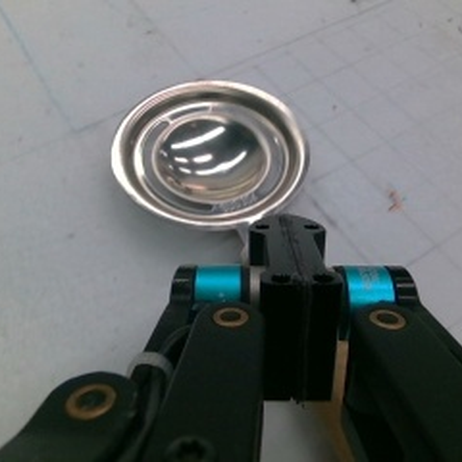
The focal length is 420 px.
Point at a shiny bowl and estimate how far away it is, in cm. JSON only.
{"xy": [210, 147], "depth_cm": 17.5}
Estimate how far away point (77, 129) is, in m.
0.181
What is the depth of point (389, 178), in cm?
16.7
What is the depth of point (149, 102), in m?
0.185
